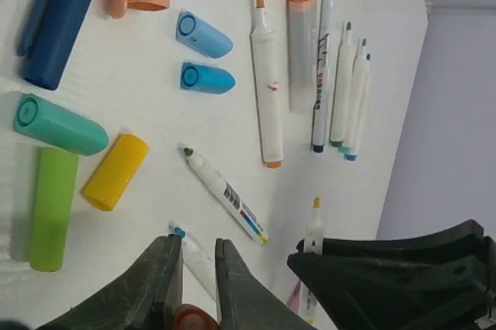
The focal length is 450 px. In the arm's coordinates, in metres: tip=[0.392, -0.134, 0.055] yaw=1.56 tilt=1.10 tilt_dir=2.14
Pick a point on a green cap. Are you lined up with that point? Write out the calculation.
Green cap: pixel (56, 163)
Spot straight below the gripper: (92, 213)
Gap right in the picture ≈ -0.020 m
Gap up in the picture ≈ 0.027 m
Picture right, in the arm's axes = (cos(yaw), sin(yaw)) = (cos(1.56), sin(1.56)) = (0.011, 1.000)
Picture up, in the arm's axes = (-sin(yaw), cos(yaw)) = (-1.000, 0.011)
Move = gap right × picture right + gap up × picture up = -0.020 × (0.011, 1.000) + 0.027 × (-1.000, 0.011) = (-0.027, -0.020) m
New position = tip + move = (0.392, -0.134) + (-0.027, -0.020) = (0.365, -0.154) m
Length of the move = √((-0.027)² + (-0.020)²) = 0.034 m
Lined up (within 0.02 m)? 0.034 ≥ 0.02, so no
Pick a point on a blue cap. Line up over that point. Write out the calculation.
Blue cap: pixel (197, 33)
Spot straight below the gripper: (92, 213)
Gap right in the picture ≈ 0.059 m
Gap up in the picture ≈ 0.065 m
Picture right, in the arm's axes = (cos(yaw), sin(yaw)) = (cos(1.56), sin(1.56)) = (0.011, 1.000)
Picture up, in the arm's axes = (-sin(yaw), cos(yaw)) = (-1.000, 0.011)
Move = gap right × picture right + gap up × picture up = 0.059 × (0.011, 1.000) + 0.065 × (-1.000, 0.011) = (-0.064, 0.060) m
New position = tip + move = (0.392, -0.134) + (-0.064, 0.060) = (0.328, -0.074) m
Length of the move = √((-0.064)² + 0.060²) = 0.088 m
Lined up before the move (within 0.02 m)? 0.088 ≥ 0.02, so no
